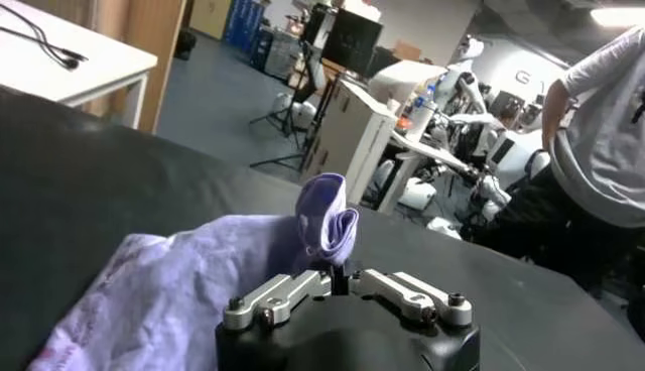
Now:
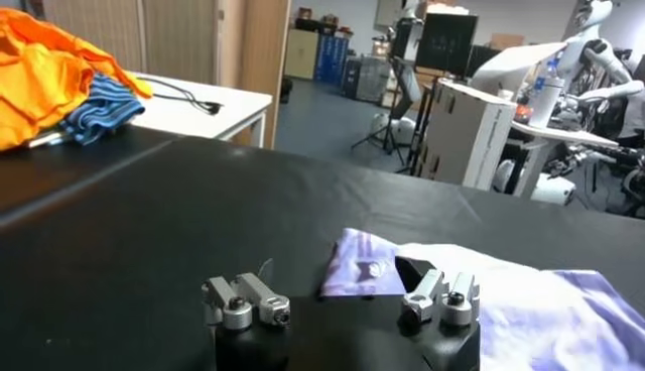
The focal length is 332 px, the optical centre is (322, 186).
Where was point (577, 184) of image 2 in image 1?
[438, 190]
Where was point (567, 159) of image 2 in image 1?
[432, 169]
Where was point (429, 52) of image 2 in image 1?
[336, 47]
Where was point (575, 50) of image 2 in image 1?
[453, 77]
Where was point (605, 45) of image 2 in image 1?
[473, 79]
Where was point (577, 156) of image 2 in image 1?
[440, 168]
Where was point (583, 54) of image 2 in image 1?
[457, 82]
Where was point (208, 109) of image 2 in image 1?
[63, 60]
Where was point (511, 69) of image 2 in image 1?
[402, 80]
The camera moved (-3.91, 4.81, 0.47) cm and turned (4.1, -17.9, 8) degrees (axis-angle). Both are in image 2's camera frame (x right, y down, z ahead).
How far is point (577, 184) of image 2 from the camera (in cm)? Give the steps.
In image 1: (438, 190)
Lens distortion: small
Corrected for the turn = (438, 190) rotated by (-4.1, 17.9, -8) degrees = (575, 189)
Parallax in y = 189 - 184 = 5 px, too small to triangulate
Depth by eye ≈ 338.1 cm
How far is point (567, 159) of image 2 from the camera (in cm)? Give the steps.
In image 1: (432, 169)
Lens distortion: small
Corrected for the turn = (432, 169) rotated by (-4.1, 17.9, -8) degrees = (562, 166)
Parallax in y = 166 - 159 = 7 px, too small to triangulate
Depth by eye ≈ 198.2 cm
